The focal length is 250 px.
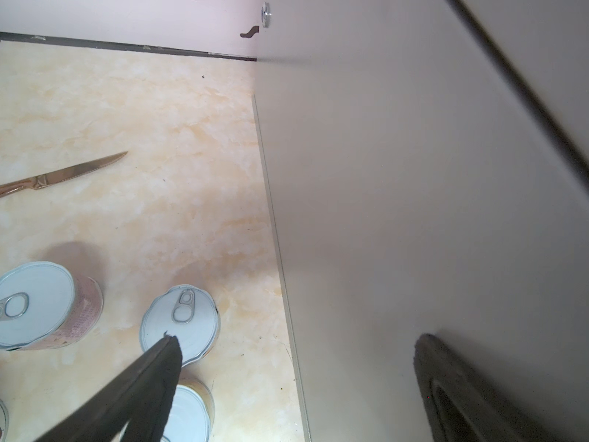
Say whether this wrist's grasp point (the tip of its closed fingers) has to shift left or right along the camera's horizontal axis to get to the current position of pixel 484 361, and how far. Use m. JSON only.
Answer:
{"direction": "right", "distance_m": 0.055}

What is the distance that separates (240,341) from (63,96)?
0.460 m

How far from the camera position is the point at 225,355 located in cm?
30.8

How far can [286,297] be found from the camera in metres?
0.340

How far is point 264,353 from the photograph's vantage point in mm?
318

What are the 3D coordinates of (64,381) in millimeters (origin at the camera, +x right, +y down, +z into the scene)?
(-242, 158, 268)

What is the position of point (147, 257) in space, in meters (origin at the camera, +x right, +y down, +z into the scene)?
(-0.196, 0.044, 0.331)

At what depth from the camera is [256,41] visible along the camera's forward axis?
1.757 feet

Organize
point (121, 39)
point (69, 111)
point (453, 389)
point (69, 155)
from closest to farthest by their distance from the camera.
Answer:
point (453, 389) → point (69, 155) → point (69, 111) → point (121, 39)

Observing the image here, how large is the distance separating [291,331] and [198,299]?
4.92 inches

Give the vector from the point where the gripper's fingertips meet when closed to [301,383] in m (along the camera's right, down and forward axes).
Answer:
(0.009, 0.131, 0.203)

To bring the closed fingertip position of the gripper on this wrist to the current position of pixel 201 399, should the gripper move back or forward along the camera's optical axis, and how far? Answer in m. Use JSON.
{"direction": "forward", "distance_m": 0.142}

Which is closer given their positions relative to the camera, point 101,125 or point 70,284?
point 70,284

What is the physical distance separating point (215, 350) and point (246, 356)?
38 millimetres

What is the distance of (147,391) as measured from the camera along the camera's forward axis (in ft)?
0.263

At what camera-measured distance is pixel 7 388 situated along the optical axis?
25.7cm

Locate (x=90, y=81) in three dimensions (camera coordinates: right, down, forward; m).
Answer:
(-0.354, -0.226, 0.418)

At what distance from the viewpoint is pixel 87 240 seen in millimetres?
323

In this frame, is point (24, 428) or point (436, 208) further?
point (24, 428)

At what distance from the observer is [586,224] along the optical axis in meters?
0.050

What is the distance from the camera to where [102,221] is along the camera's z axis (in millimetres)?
336

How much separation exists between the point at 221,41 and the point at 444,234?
2.014 feet

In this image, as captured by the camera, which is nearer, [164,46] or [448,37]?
[448,37]

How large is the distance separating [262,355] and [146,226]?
0.227 m

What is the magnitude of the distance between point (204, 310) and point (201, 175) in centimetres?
20.9

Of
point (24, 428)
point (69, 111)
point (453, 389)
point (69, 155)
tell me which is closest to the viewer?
point (453, 389)

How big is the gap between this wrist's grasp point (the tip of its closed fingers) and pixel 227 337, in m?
0.252
